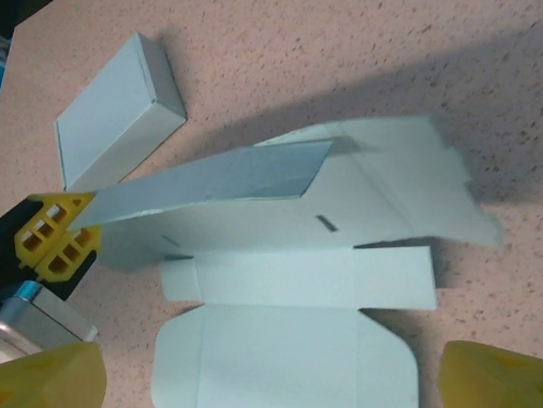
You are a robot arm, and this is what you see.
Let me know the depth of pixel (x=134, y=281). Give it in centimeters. Around 40.1 cm.
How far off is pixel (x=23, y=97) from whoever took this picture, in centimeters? Around 65.4 cm.
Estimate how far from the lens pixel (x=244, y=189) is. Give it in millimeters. Around 165 mm.
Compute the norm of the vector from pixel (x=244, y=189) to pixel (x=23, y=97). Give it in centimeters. Around 64.2 cm.
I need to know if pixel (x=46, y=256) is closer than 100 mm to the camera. No.
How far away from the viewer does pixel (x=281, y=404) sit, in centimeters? Around 28.4 cm.
